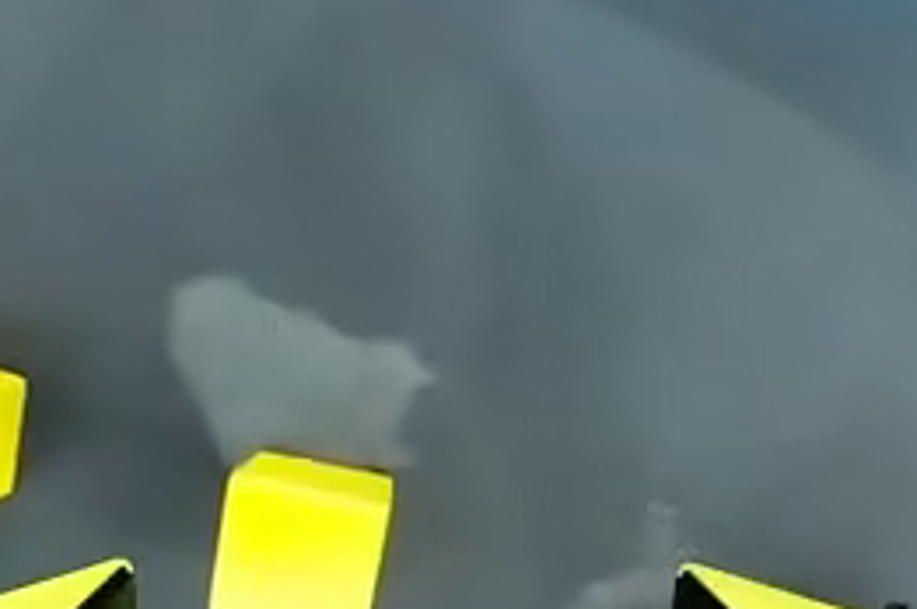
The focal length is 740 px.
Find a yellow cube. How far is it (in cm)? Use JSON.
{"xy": [302, 519], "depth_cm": 13.2}
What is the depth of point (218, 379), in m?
0.162
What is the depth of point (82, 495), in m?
0.161
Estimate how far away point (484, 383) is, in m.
0.162
